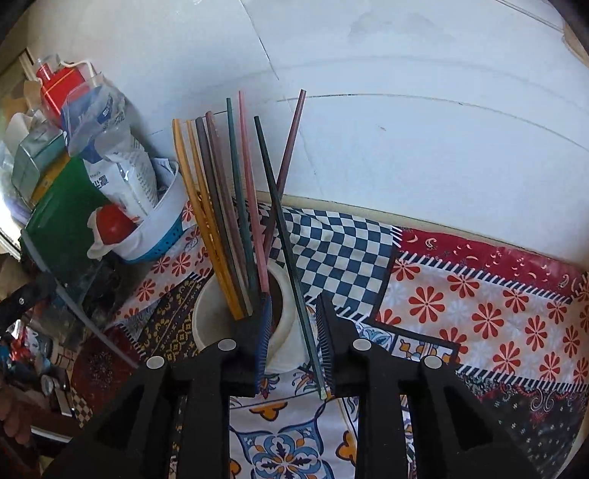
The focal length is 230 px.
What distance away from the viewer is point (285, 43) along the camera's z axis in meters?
0.128

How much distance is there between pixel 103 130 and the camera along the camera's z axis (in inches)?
7.60

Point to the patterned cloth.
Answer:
(487, 307)

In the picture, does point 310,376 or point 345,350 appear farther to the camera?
point 310,376

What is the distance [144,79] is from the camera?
0.209 meters

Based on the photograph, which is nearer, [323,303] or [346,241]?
[323,303]

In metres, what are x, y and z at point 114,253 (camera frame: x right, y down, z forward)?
(-0.317, 0.023, 0.326)

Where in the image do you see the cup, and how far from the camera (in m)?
(206, 318), 0.182 m

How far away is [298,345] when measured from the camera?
0.580ft

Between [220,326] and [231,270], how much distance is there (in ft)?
0.179

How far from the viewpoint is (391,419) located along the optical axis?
45 millimetres

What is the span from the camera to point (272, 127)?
0.694 feet

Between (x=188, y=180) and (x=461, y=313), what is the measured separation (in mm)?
273

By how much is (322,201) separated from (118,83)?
373 millimetres

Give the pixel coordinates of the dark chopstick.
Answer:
(286, 234)

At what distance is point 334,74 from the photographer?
0.451 ft

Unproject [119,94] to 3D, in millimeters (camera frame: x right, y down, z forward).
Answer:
(-274, -230, 237)

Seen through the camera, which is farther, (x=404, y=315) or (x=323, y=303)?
(x=404, y=315)

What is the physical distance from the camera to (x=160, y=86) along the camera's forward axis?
214 millimetres

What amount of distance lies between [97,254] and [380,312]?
0.405 m
